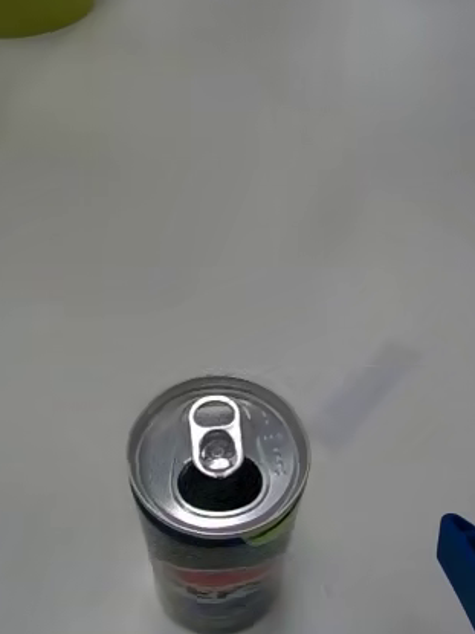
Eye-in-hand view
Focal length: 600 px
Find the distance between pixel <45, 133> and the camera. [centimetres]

about 46.4 cm

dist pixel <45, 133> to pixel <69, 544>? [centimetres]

about 32.8 cm

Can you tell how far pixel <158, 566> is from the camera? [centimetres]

about 18.6 cm

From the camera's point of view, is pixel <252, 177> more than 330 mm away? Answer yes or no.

yes

